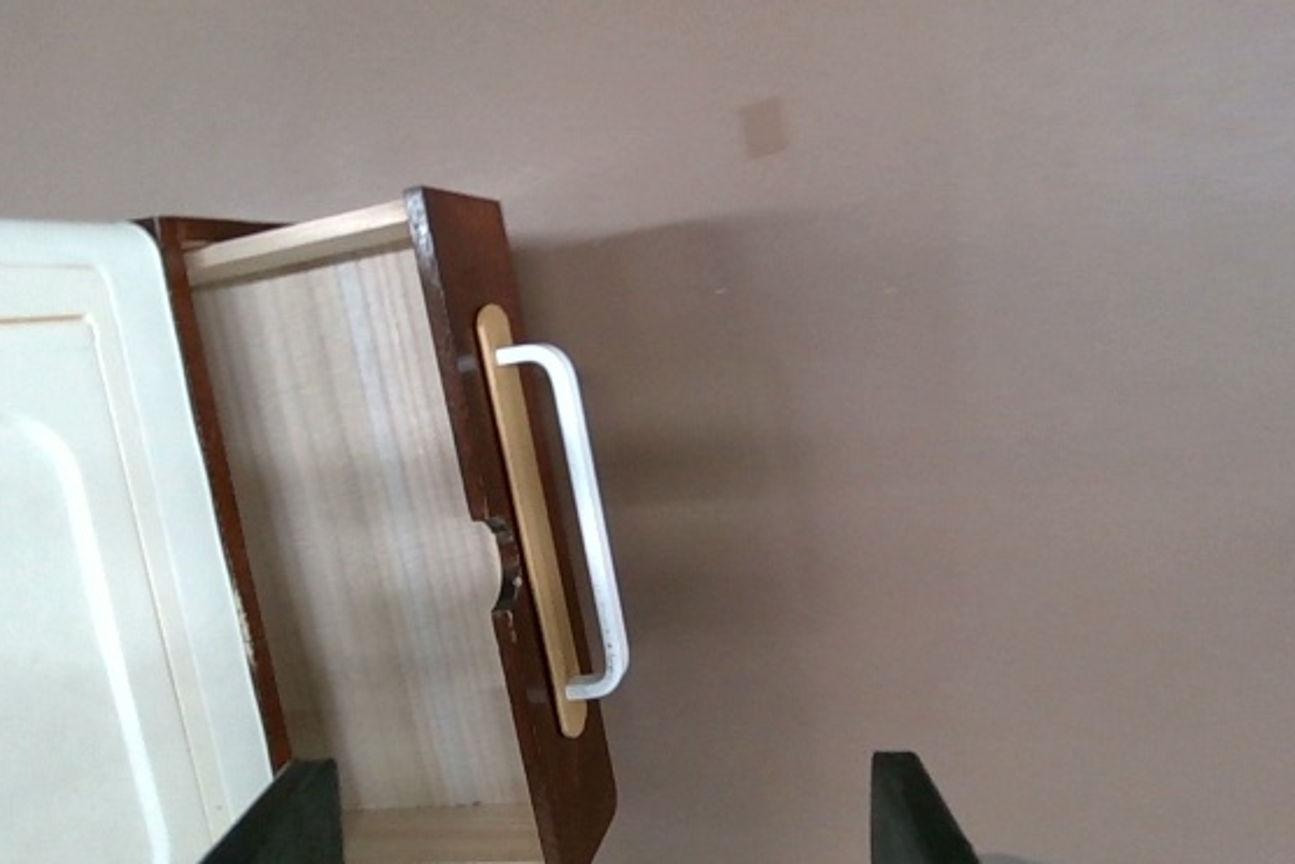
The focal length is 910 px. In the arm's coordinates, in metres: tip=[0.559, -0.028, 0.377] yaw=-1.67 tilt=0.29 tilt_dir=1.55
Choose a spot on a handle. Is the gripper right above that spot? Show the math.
Handle: at (595, 515)
Spot straight below the gripper: (830, 406)
Offset right in the picture ≈ -0.086 m
Offset up in the picture ≈ -0.030 m
Picture right, in the arm's axes = (cos(yaw), sin(yaw)) = (cos(-1.67), sin(-1.67)) = (-0.099, -0.995)
Picture up, in the arm's axes = (-sin(yaw), cos(yaw)) = (0.995, -0.099)
Move = offset right · picture right + offset up · picture up = -0.086 · (-0.099, -0.995) + (-0.030) · (0.995, -0.099) = (-0.021, 0.089) m
New position = tip + move = (0.559, -0.028) + (-0.021, 0.089) = (0.538, 0.061) m
Length of the move = √((-0.021)² + 0.089²) = 0.091 m
Lined up (within 0.02 m)? 0.091 ≥ 0.02, so no
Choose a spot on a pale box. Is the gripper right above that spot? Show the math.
Pale box: at (355, 515)
Spot straight below the gripper: (830, 406)
Offset right in the picture ≈ -0.214 m
Offset up in the picture ≈ -0.038 m
Picture right, in the arm's axes = (cos(yaw), sin(yaw)) = (cos(-1.67), sin(-1.67)) = (-0.099, -0.995)
Picture up, in the arm's axes = (-sin(yaw), cos(yaw)) = (0.995, -0.099)
Move = offset right · picture right + offset up · picture up = -0.214 · (-0.099, -0.995) + (-0.038) · (0.995, -0.099) = (-0.017, 0.217) m
New position = tip + move = (0.559, -0.028) + (-0.017, 0.217) = (0.542, 0.189) m
Length of the move = √((-0.017)² + 0.217²) = 0.218 m
Lined up (within 0.02 m)? 0.218 ≥ 0.02, so no
